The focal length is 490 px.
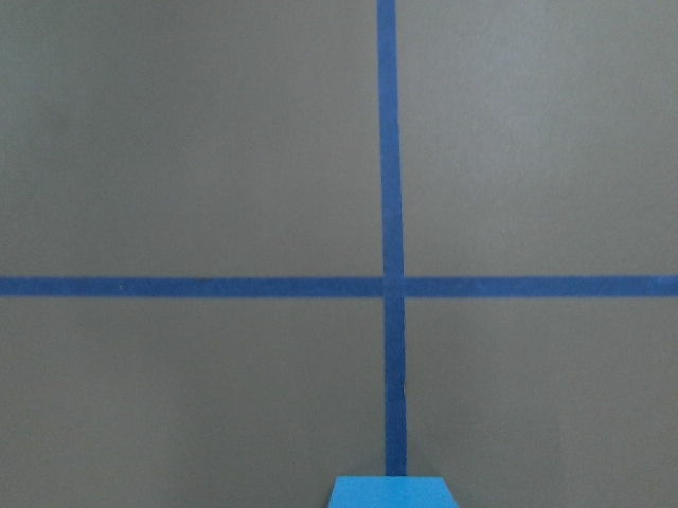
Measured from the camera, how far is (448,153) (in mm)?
245

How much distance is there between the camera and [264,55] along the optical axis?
252 millimetres

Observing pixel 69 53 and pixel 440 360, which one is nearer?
pixel 440 360

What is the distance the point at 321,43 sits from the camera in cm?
25.1

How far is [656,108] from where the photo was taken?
244 mm

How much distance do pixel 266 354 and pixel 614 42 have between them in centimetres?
23.5

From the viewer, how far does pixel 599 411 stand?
0.229 metres

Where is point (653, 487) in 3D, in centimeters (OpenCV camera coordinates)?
(14.5, 10.9, 22.4)

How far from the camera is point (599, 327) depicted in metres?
0.233

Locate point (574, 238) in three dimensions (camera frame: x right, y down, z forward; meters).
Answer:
(0.115, -0.007, 0.238)

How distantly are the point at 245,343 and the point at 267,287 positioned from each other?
0.029 m

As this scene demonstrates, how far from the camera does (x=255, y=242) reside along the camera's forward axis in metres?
0.241

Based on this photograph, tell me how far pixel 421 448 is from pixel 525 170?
14.5 cm

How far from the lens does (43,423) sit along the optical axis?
240mm

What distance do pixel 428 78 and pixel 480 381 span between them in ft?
0.501

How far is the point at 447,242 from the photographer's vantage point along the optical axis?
0.239 m

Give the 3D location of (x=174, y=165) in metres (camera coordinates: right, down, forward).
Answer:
(-0.084, -0.044, 0.248)

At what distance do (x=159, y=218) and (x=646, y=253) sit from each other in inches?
9.43

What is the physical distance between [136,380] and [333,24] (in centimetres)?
20.4
